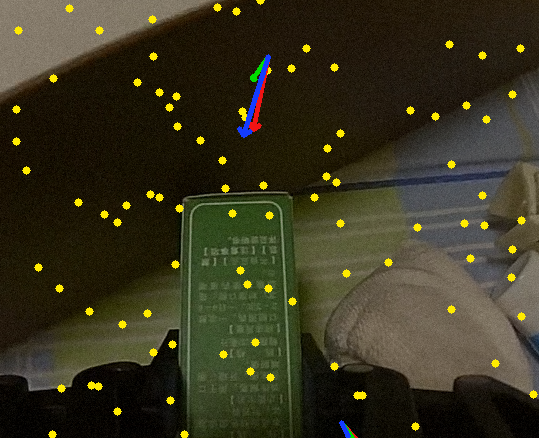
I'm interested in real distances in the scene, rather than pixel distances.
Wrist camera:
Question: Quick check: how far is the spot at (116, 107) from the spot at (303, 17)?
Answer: They're about 5 centimetres apart.

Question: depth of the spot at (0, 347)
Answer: Looks like 18 centimetres.

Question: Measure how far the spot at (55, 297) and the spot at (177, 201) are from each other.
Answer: The distance is about 6 centimetres.

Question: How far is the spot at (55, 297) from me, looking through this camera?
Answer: 18 centimetres or so.

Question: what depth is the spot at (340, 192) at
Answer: Somewhere near 22 centimetres.

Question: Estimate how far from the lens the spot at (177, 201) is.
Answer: Looks like 17 centimetres.

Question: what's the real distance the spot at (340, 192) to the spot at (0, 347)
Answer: It's about 15 centimetres.

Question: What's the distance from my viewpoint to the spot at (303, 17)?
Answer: Looks like 12 centimetres.

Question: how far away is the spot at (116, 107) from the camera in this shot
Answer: Looks like 11 centimetres.

